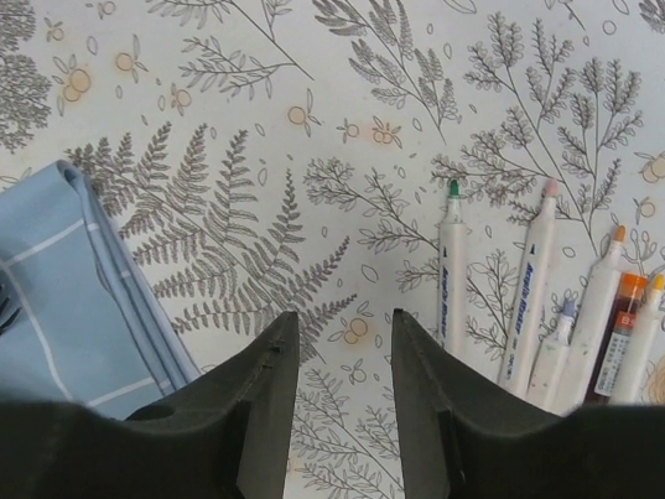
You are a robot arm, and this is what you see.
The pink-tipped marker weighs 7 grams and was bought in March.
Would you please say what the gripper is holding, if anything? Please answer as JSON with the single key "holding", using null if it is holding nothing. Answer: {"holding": null}
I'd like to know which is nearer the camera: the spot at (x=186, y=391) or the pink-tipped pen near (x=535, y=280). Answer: The spot at (x=186, y=391), I think.
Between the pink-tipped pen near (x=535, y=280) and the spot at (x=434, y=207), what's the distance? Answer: roughly 5.9 cm
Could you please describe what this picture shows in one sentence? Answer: A dark two-fingered gripper is open above a pale surface printed with ferns and leafy sprigs, with a blue cloth-like item on the left and several white-bodied markers with coloured tips on the right.
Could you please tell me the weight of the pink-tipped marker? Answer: It weighs 7 grams.
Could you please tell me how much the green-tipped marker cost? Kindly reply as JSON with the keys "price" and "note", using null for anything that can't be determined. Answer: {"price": null, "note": "The price can't be told from the photo."}
